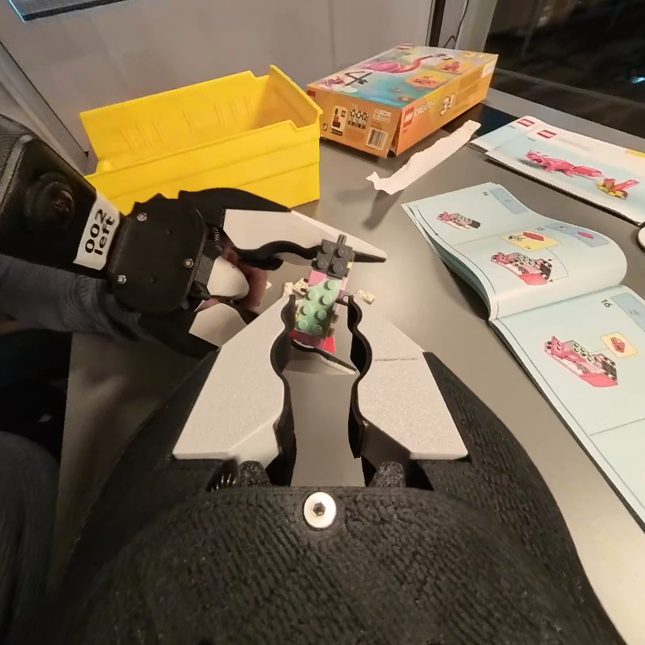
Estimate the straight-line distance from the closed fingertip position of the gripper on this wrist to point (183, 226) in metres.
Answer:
0.09

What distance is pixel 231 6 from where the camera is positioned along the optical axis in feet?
6.55

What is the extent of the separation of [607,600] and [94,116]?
66.8 centimetres

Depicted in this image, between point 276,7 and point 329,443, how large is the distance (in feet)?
10.44

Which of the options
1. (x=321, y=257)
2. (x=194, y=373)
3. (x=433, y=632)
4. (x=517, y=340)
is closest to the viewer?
(x=433, y=632)

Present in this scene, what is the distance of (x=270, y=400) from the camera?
0.253 feet

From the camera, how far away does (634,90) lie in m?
1.99

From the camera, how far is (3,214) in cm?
8.9

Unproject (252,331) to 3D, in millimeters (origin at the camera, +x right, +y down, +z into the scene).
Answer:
(-27, 3, 105)

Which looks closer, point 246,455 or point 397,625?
point 397,625

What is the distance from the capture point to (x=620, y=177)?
32.4 cm

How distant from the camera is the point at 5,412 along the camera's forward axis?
32.6 cm

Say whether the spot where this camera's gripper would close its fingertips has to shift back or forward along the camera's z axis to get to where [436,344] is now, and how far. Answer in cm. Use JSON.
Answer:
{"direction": "forward", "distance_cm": 7.9}

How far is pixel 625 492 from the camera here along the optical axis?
0.16 m

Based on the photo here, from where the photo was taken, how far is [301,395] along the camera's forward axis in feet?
0.72

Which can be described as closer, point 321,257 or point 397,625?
point 397,625

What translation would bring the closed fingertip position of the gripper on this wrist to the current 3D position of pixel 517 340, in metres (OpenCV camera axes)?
(0.161, 0.028, 0.069)

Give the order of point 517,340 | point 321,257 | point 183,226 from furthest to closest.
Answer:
point 517,340 → point 183,226 → point 321,257

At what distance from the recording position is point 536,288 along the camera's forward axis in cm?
23.2

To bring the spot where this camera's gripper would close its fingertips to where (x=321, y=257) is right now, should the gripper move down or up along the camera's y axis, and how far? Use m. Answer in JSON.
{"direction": "up", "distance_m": 0.019}

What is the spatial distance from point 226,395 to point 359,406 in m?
0.04

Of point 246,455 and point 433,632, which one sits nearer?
point 433,632

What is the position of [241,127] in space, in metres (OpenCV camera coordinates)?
(-0.129, -0.312, 0.433)

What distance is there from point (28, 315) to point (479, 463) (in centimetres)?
39.1

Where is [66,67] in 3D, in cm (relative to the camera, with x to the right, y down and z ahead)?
(-176.0, -175.1, 185.7)

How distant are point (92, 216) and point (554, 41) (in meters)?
4.25

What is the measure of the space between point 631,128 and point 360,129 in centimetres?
249.8
